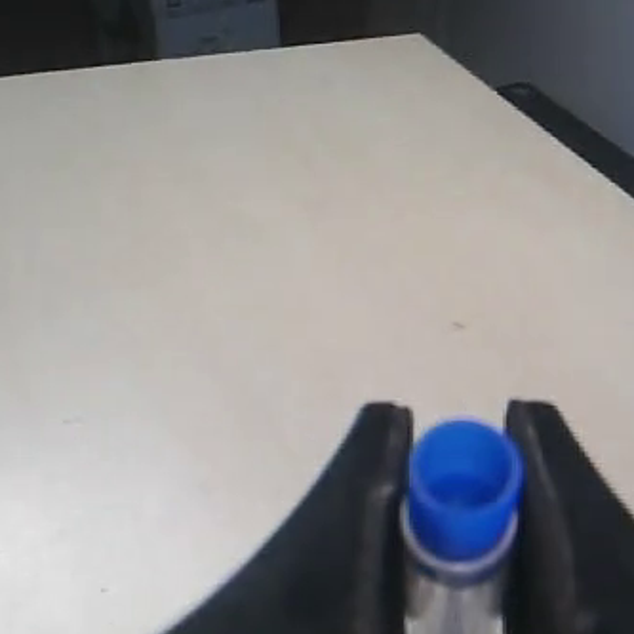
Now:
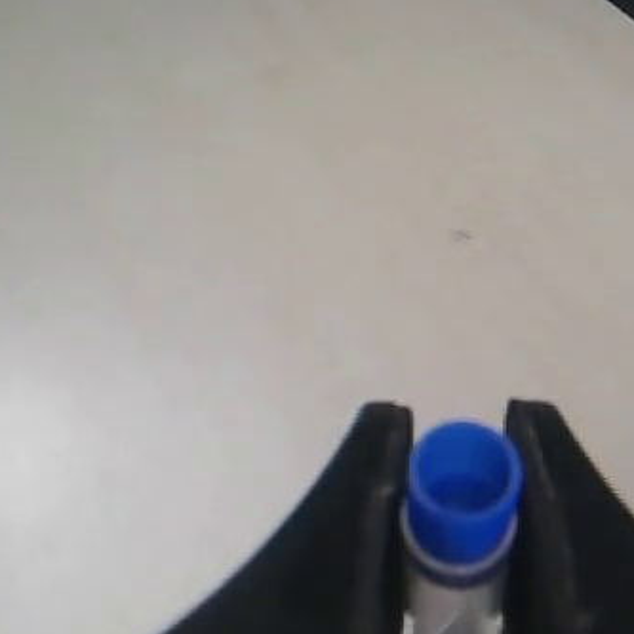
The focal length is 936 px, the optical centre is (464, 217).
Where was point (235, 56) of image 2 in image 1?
[282, 192]
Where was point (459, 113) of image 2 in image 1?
[456, 237]
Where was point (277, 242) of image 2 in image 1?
[320, 330]
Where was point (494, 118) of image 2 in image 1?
[482, 241]
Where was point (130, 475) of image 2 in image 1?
[225, 486]
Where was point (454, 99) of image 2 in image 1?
[451, 227]
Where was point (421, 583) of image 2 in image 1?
moved
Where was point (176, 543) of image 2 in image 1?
[260, 531]
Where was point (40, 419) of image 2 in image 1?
[159, 449]
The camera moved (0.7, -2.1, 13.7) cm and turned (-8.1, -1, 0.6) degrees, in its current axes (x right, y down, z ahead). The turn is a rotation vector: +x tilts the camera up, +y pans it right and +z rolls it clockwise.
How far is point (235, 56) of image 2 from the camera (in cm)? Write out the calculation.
Match in image 1: (282, 192)
Lens distortion: small
Without the rotation = (282, 192) rotated by (8.1, 1, -0.6) degrees = (296, 60)
Parallax in x = 296 − 235 = 61 px
Pixels from centre = 296 − 464 = -168 px
Depth = (focal length × move right − pixels from centre × move ahead) / parallax = (936 × 0.7 − (-168) × 13.7) / 61 = (655.2 − (-2301.6)) / 61 = 2956.8 / 61 = 48.5 cm
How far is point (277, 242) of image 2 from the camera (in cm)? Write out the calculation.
Match in image 1: (320, 330)
Lens distortion: small
Without the rotation = (320, 330) rotated by (8.1, 1, -0.6) degrees = (338, 198)
Parallax in x = 338 − 277 = 61 px
Pixels from centre = 338 − 464 = -126 px
Depth = (focal length × move right − pixels from centre × move ahead) / parallax = (936 × 0.7 − (-126) × 13.7) / 61 = (655.2 − (-1726.2)) / 61 = 2381.4 / 61 = 39.0 cm
